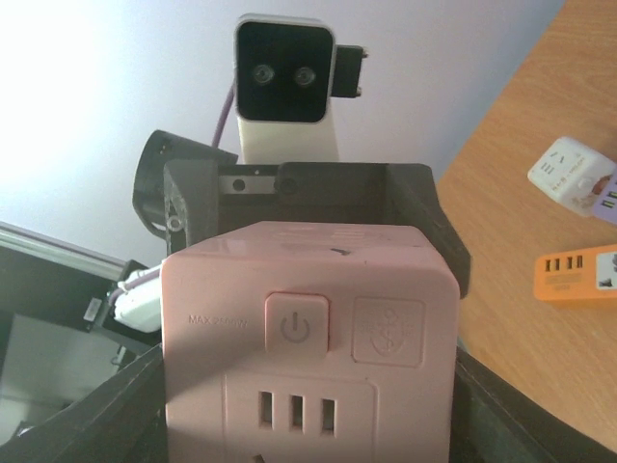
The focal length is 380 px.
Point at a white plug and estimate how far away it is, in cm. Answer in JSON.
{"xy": [569, 173], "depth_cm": 36.9}
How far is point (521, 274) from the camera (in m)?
0.445
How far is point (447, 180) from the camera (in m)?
0.643
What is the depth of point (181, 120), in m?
0.651
